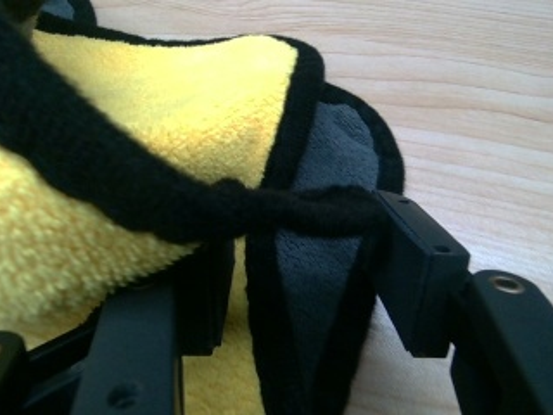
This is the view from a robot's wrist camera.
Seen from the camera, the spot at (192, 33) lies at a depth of 17.5 cm.
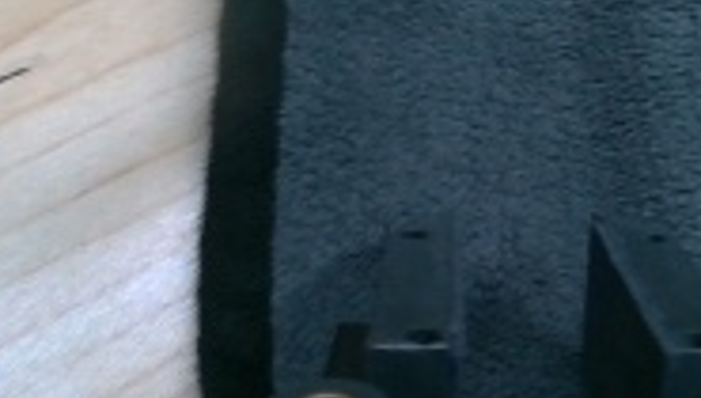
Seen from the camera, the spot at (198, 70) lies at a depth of 12.9 cm.
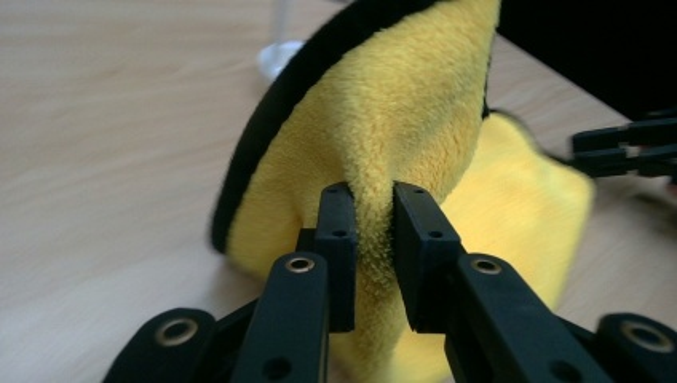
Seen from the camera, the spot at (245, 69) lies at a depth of 29.8 cm.
